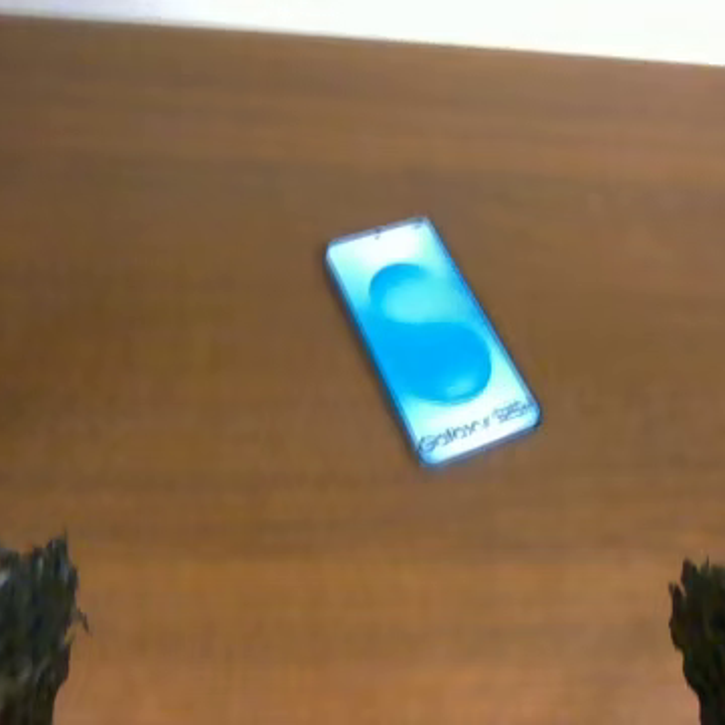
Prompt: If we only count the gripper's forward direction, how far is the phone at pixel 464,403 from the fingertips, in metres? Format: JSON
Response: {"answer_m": 0.247}

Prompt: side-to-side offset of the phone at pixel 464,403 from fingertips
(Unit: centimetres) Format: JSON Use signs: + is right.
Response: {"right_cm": 4.2}

